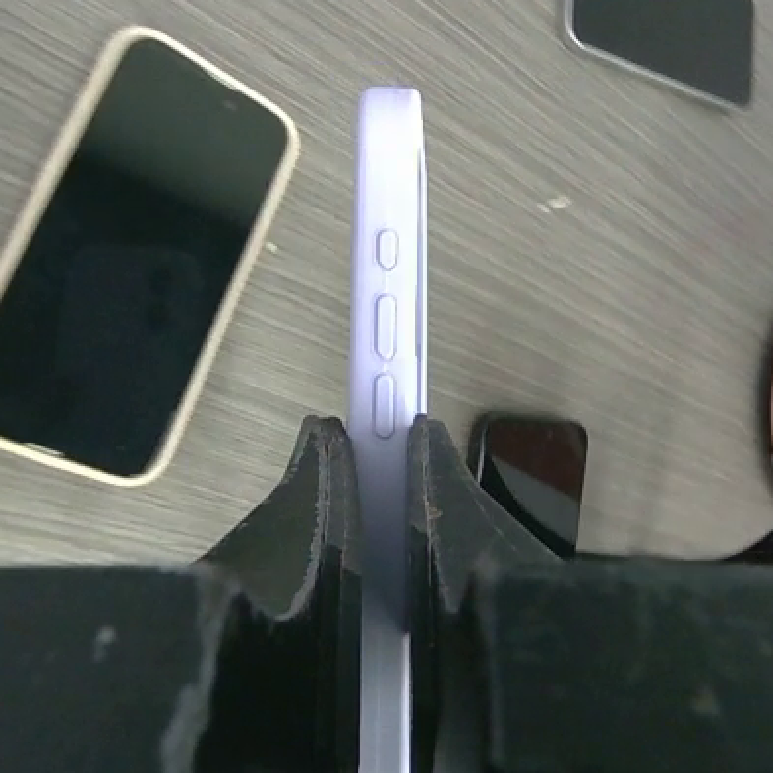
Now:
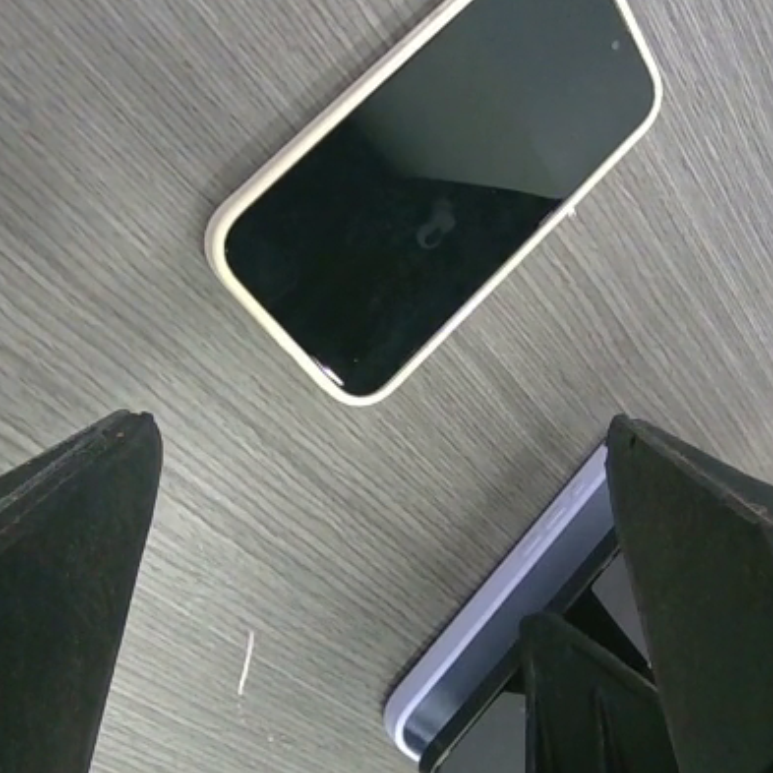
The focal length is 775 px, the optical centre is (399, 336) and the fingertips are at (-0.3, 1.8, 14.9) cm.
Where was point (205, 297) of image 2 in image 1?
out of view
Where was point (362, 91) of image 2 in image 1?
[17, 237]
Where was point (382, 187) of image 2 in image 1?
[79, 300]
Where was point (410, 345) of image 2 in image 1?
[164, 415]
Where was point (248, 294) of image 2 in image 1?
out of view
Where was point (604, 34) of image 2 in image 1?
[215, 100]
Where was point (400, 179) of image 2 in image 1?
[89, 289]
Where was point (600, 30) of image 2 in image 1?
[210, 98]
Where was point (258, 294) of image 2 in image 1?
[6, 434]
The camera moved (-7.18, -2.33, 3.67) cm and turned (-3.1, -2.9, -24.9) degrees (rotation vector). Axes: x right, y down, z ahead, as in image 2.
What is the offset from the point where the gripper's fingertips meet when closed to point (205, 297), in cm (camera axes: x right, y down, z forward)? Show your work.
Same point in image 1: out of view, so can't triangulate
Depth by eye ≈ 21.5 cm
Right of the camera = (x - centre x) · depth / focal length = (205 - 399) · 21.5 / 775 = -5.4 cm
Down from the camera = (y - centre y) · depth / focal length = (297 - 336) · 21.5 / 775 = -1.1 cm
Offset = (right, down, depth) - fingertips = (-5.4, -1.1, 21.5) - (-0.3, 1.8, 14.9) = (-5.1, -2.9, 6.6) cm
If I closed now, would that point be between the fingertips? no
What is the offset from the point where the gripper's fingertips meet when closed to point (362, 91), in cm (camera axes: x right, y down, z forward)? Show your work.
Same point in image 1: (17, 237)
Lens distortion: small
Without the rotation = (17, 237) rotated by (3.1, 2.9, 24.9) degrees = (143, 55)
Parallax in x = 143 - 362 = -219 px
Pixels from centre = 143 - 399 = -256 px
Depth = (focal length · move right - pixels from centre · move ahead) / parallax = (775 · (-7.18) - (-256) · 3.67) / (-219) = (-5564.5 - (-939.52)) / (-219) = -4624.98 / (-219) = 21.1 cm
Right of the camera = (x - centre x) · depth / focal length = (362 - 399) · 21.1 / 775 = -1.0 cm
Down from the camera = (y - centre y) · depth / focal length = (91 - 336) · 21.1 / 775 = -6.7 cm
Offset = (right, down, depth) - fingertips = (-1.0, -6.7, 21.1) - (-0.3, 1.8, 14.9) = (-0.7, -8.5, 6.2) cm
If I closed now, would that point be between the fingertips? no
